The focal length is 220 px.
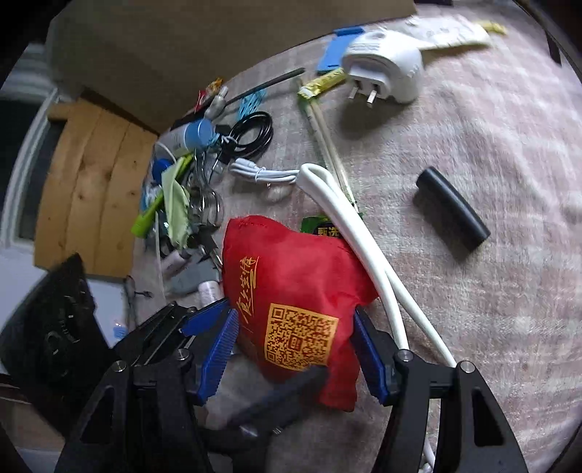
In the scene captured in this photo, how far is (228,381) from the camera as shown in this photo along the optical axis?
0.704ft

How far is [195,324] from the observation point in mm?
144

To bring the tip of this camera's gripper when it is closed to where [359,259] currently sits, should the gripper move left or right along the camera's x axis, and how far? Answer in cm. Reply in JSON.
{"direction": "right", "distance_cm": 3.6}

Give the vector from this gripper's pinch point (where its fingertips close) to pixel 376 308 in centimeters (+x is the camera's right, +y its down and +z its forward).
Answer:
(5.6, 0.3, 1.4)

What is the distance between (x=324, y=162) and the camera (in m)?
0.183

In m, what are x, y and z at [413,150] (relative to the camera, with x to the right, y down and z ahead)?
(0.091, -0.076, 0.139)

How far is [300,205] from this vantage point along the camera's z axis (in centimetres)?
19.4

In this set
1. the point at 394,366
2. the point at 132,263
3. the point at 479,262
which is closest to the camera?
the point at 394,366

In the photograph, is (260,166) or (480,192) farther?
(260,166)

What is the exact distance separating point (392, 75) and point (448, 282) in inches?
5.78

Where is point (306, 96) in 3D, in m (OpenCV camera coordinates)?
(0.015, -0.161, 0.193)

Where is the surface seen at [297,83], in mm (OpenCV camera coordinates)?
(5, -205, 219)

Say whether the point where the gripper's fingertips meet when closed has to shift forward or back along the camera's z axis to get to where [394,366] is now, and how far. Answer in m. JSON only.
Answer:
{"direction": "back", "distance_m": 0.055}

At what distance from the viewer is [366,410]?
0.440 ft

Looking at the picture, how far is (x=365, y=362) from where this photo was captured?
9.0 cm

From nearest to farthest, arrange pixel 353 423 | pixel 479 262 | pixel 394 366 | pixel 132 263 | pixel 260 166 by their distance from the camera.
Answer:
pixel 394 366 < pixel 479 262 < pixel 353 423 < pixel 260 166 < pixel 132 263

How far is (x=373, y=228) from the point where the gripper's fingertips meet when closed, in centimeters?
8.2

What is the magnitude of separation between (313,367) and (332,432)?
4.12 inches

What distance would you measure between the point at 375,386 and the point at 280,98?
0.296m

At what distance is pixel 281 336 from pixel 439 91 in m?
0.224

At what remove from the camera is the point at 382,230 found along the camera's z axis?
15.1cm

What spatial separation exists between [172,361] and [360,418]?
148mm

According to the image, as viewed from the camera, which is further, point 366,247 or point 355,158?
point 355,158

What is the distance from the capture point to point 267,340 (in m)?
0.119

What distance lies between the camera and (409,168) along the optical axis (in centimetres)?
14.1

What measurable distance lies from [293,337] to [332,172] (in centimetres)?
13.1

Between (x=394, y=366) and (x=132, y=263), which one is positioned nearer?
(x=394, y=366)
